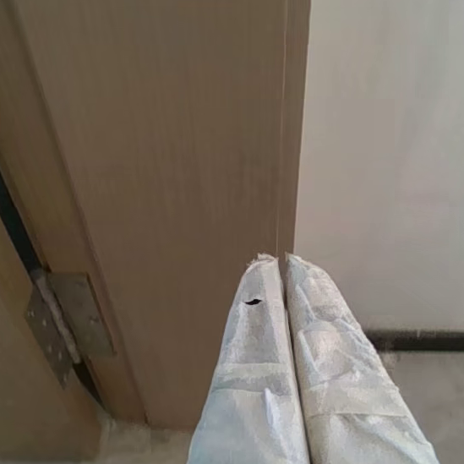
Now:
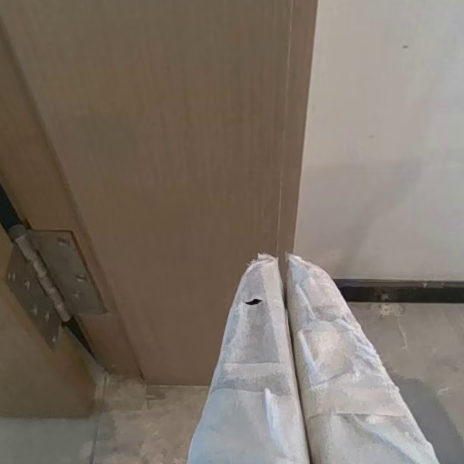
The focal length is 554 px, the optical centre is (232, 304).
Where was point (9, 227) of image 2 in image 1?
[31, 270]
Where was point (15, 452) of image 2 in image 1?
out of view
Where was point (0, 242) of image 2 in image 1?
[22, 282]
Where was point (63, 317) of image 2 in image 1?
[74, 358]
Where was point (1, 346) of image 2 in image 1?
[16, 382]
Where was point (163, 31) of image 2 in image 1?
[177, 94]
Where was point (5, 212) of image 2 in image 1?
[28, 256]
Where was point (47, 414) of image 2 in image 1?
[54, 457]
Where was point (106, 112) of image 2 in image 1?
[125, 163]
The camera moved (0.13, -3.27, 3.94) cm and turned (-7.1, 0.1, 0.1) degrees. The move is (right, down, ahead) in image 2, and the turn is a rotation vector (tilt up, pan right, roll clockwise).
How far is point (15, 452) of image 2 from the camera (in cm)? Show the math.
Match in image 1: out of view, so can't triangulate
Depth ≈ 73.2 cm
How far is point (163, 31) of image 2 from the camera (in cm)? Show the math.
Match in image 1: (177, 94)
Lens distortion: small
With the camera's turn undone = (177, 94) rotated by (7.1, -0.1, -0.1) degrees = (172, 11)
Parallax in y = 11 − 31 = -20 px
Pixels from centre = 11 − 304 = -293 px
Depth = (focal length × move down − pixels from centre × move ahead) ÷ parallax = (554 × (-3.27) − (-293) × 3.94) ÷ (-20) = (-1811.58 − (-1154.42)) ÷ (-20) = -657.16 ÷ (-20) = 32.9 cm
